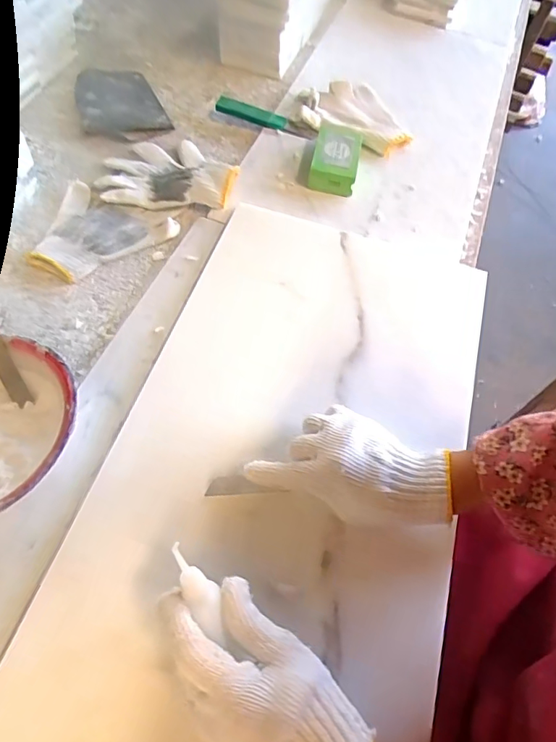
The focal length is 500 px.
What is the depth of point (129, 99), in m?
0.71
